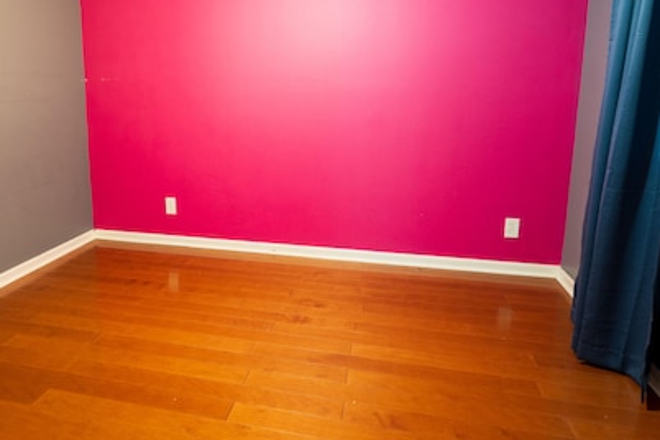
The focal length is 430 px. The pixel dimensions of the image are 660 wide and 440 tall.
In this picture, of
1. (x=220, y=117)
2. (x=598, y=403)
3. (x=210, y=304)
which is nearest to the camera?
(x=598, y=403)

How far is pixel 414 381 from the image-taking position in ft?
5.90

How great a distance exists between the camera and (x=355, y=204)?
282 cm

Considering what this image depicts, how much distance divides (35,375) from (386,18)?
8.20ft

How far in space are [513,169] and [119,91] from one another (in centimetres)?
260

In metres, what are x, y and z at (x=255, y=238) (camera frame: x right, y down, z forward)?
(-0.54, 0.12, 2.96)

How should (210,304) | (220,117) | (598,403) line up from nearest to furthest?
(598,403) < (210,304) < (220,117)

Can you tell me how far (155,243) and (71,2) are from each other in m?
1.78

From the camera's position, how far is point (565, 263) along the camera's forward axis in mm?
2746

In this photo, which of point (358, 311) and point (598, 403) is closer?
point (598, 403)

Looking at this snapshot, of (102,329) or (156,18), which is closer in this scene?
(102,329)

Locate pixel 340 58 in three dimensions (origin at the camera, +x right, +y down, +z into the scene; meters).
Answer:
(0.05, -1.00, 2.56)

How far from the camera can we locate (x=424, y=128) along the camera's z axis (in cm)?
265

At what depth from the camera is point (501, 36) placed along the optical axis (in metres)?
2.48

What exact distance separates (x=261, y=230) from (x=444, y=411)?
5.41 feet

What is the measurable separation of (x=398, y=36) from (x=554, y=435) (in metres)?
2.01

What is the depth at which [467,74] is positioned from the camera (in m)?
2.55

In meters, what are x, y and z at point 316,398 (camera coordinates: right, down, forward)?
(-0.07, 0.63, 1.65)

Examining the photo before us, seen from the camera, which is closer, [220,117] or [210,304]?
[210,304]

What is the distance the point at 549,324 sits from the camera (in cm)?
231

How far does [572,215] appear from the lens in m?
2.66

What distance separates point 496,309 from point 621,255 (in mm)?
691

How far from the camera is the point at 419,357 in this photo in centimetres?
196
